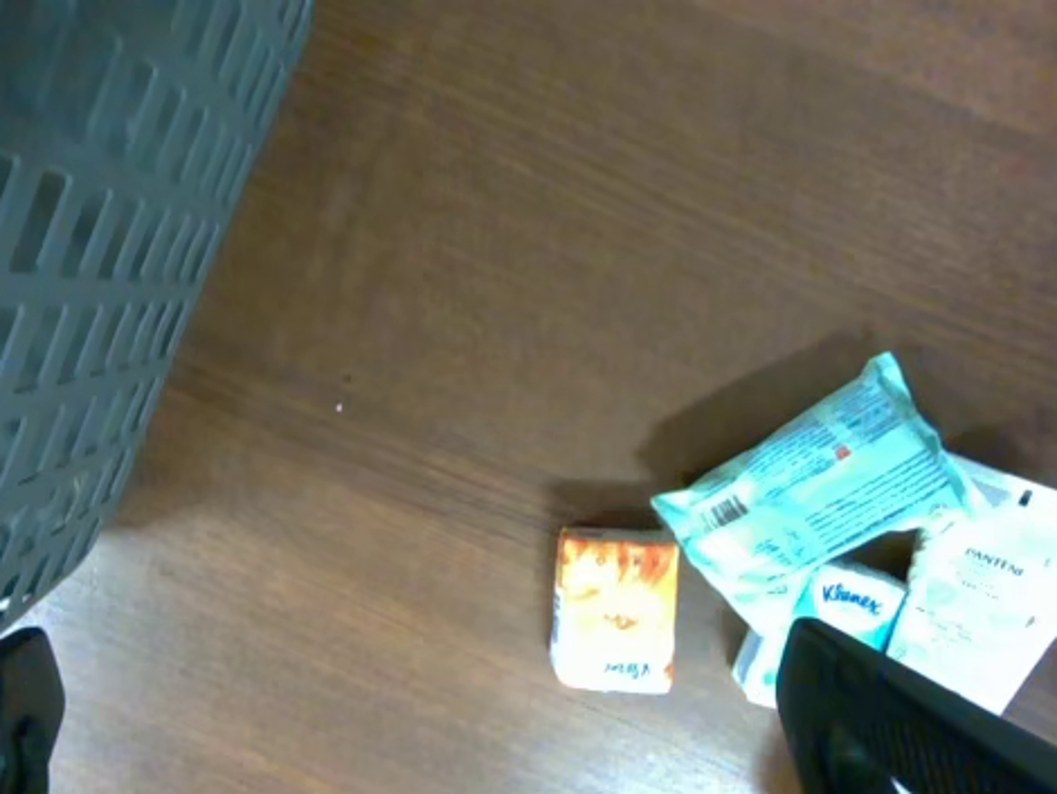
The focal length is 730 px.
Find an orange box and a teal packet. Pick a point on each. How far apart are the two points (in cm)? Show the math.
Orange box: at (615, 585), depth ≈ 34.4 cm
Teal packet: at (851, 475), depth ≈ 31.8 cm
Difference in the image plane ≈ 11.1 cm
Depth difference = 34.4 - 31.8 = 2.6 cm
Total distance = sqrt(difference in the image plane^2 + depth difference^2) = sqrt(11.1^2 + 2.6^2) = 11.4 cm
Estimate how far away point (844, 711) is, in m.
0.079
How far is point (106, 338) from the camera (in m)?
0.274
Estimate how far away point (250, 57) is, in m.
0.288
